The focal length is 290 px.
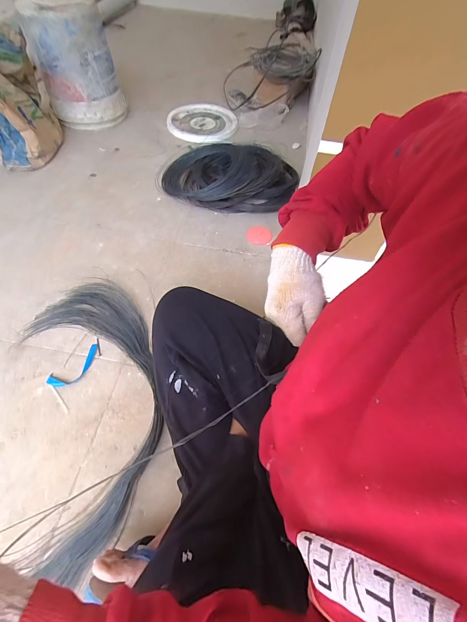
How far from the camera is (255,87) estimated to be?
1.286 metres

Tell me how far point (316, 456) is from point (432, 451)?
0.117m

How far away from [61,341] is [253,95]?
1308 millimetres

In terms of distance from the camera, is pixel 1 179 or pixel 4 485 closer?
pixel 4 485

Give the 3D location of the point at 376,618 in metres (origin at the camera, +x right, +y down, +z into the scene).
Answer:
(0.077, 0.163, 0.160)

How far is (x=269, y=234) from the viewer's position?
0.880 metres

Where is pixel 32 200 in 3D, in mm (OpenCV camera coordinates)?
(-594, -331, 860)

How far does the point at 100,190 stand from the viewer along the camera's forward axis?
2.996 feet

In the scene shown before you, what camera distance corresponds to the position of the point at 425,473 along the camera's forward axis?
0.156 meters

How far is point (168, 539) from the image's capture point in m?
0.392

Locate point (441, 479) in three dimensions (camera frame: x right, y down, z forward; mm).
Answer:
(106, 86, 149)

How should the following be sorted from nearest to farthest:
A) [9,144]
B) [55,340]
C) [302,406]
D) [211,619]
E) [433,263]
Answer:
[433,263], [211,619], [302,406], [55,340], [9,144]

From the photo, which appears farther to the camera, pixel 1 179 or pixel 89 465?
pixel 1 179

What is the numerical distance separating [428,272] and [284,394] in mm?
193

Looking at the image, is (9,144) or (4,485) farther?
(9,144)

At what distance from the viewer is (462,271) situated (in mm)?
171

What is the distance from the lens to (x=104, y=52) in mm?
886

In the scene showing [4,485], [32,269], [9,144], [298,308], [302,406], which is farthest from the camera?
[9,144]

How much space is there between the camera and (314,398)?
282 millimetres

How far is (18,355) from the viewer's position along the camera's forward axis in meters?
0.656

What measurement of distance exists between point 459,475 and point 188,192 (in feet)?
3.056

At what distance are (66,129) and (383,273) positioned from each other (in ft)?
4.203

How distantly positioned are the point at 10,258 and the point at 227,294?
0.583 m
